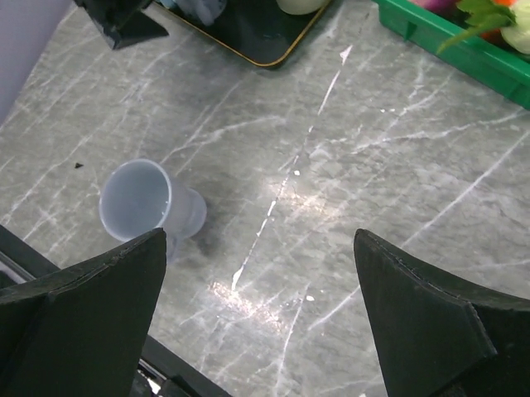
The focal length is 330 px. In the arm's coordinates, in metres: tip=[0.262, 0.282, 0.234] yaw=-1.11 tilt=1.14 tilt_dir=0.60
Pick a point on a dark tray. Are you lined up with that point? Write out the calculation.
Dark tray: at (252, 28)
Where the gripper would land if lowered vertically: (328, 261)
Error right in the picture ~ -0.089 m
Error up in the picture ~ 0.313 m
Picture right, in the arm's axes = (cos(yaw), sin(yaw)) = (cos(-1.11), sin(-1.11)) = (0.445, -0.896)
Picture up, in the arm's axes = (-sin(yaw), cos(yaw)) = (0.896, 0.445)
Move = error right * picture right + error up * picture up = -0.089 * (0.445, -0.896) + 0.313 * (0.896, 0.445) = (0.241, 0.219) m
New position = tip + move = (0.262, 0.282) + (0.241, 0.219) = (0.503, 0.501) m
Distance to move = sqrt(0.241**2 + 0.219**2) = 0.326 m
Lined up (within 0.02 m)? 0.326 >= 0.02, so no
